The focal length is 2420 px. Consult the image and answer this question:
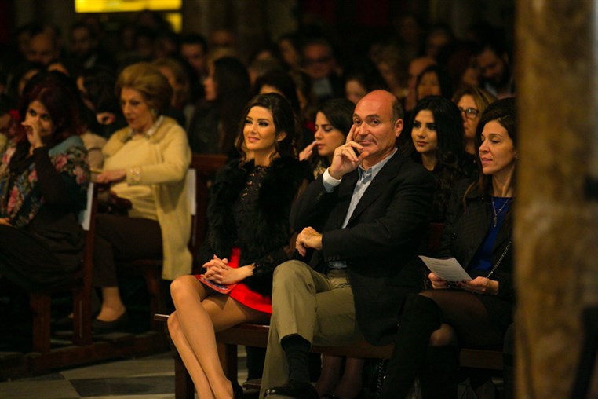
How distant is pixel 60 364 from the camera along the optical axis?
12.2m

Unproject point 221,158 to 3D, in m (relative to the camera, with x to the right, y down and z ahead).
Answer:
(-0.43, -0.23, 13.54)

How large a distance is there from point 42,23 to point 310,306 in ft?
65.3

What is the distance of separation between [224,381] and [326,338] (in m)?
0.45

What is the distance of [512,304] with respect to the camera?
30.7ft

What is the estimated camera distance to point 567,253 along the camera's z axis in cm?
531

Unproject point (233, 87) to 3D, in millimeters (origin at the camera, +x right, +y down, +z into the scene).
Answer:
(-430, -734, 15867)

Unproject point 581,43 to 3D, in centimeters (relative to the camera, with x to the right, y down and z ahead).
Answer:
(61, -34, 523)

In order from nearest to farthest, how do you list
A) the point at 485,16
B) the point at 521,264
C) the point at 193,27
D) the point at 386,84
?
the point at 521,264 → the point at 386,84 → the point at 193,27 → the point at 485,16

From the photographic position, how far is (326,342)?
386 inches

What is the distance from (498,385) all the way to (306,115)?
3.33 meters

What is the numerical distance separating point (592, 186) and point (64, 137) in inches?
302

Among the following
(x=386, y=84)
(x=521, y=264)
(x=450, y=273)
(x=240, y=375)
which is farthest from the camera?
(x=386, y=84)

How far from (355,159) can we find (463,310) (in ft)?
3.15

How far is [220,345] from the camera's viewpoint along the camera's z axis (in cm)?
1059

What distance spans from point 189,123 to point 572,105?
11.6m

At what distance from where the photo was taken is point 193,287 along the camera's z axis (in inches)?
408

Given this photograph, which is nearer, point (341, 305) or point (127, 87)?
point (341, 305)

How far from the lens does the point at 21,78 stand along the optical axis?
17.8m

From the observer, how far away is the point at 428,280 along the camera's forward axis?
10.3 metres

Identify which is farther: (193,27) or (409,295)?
(193,27)

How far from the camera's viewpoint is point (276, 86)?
13914 millimetres

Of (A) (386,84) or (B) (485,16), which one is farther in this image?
(B) (485,16)
